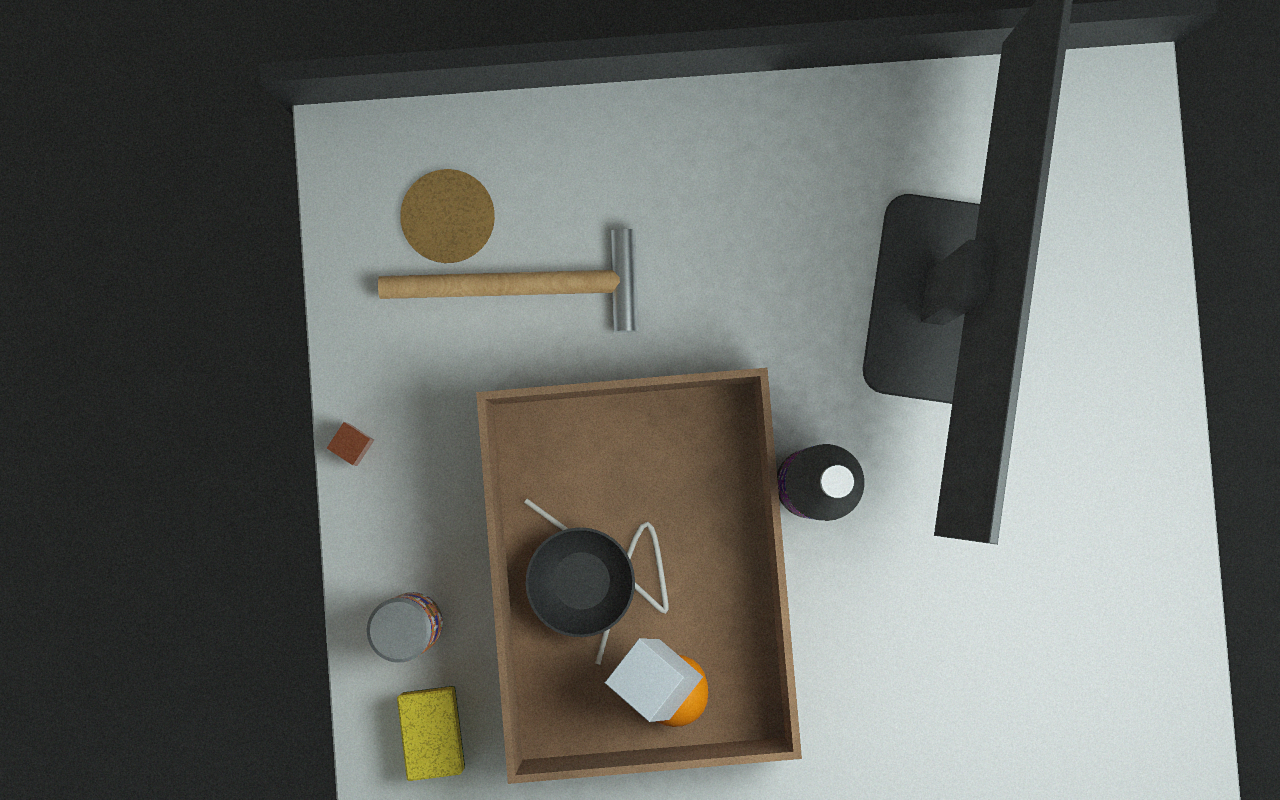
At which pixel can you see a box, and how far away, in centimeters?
(653, 679), 193.3 centimeters

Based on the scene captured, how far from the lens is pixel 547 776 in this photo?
1.960 metres

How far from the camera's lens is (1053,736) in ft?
6.820

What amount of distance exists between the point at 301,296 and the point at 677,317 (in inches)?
34.70

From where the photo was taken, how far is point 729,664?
2.081 metres

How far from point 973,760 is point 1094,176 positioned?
64.8 cm

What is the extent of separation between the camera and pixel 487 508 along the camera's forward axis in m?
1.973

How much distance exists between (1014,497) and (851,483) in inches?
14.42

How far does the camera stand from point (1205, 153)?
2.808 meters

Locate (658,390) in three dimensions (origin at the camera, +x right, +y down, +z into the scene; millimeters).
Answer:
(20, -10, 2091)

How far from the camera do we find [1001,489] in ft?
5.376

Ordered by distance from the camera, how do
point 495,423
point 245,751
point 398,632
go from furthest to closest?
point 245,751 > point 495,423 > point 398,632

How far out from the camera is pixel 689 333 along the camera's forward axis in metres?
2.102

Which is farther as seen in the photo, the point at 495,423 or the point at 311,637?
the point at 311,637

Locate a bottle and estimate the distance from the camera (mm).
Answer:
[820, 482], 1804 mm

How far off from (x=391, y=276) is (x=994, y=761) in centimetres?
83.5

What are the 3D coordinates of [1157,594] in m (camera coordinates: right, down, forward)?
(0.560, 0.210, 2.086)

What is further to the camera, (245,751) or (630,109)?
(245,751)

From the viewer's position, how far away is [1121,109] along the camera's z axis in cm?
211.2
